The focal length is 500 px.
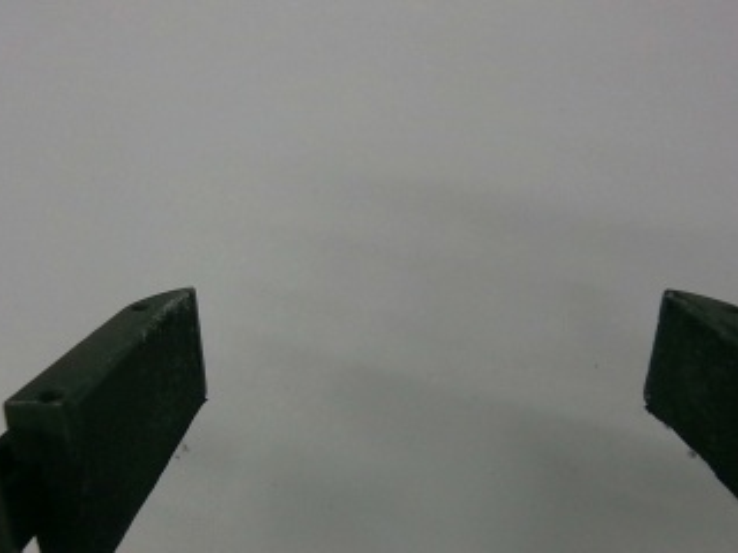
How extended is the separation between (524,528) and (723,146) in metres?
0.152

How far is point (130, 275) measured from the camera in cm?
15.2

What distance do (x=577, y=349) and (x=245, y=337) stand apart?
0.295 feet

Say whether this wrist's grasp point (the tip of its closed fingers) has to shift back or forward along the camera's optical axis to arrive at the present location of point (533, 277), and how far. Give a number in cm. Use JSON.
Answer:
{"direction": "forward", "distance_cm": 3.4}

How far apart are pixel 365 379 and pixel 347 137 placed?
0.311 feet

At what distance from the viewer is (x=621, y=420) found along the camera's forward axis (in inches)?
4.76

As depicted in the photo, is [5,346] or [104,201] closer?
[5,346]

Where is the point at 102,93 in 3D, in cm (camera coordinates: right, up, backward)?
(-10.8, 7.4, -20.4)

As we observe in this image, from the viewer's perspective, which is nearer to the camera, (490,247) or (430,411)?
(430,411)

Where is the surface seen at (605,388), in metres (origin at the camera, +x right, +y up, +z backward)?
(0.060, -0.028, -0.126)

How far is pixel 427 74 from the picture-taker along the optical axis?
20.3 centimetres

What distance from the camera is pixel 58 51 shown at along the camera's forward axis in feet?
0.732

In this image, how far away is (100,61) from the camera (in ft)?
0.715

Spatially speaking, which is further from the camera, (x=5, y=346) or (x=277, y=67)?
(x=277, y=67)

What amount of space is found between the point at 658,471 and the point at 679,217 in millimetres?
83

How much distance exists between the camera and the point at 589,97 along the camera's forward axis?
0.628 feet

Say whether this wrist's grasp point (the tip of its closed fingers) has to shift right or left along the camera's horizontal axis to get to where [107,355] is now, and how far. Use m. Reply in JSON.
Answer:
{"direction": "left", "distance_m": 0.045}

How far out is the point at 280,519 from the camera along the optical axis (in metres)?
0.112

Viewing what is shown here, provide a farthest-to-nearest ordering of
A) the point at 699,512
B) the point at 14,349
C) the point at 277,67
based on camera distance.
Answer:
the point at 277,67 > the point at 14,349 > the point at 699,512

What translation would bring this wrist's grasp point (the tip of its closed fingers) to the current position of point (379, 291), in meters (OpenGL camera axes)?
(-0.008, 0.004, -0.033)

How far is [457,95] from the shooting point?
195 millimetres

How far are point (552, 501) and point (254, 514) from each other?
0.220ft

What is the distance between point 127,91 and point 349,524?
7.35 inches

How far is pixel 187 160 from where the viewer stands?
0.180 m

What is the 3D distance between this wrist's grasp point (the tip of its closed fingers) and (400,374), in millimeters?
25

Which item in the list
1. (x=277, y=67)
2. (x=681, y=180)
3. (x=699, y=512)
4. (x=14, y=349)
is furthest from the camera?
(x=277, y=67)

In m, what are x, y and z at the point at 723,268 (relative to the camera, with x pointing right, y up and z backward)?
(0.105, 0.002, -0.145)
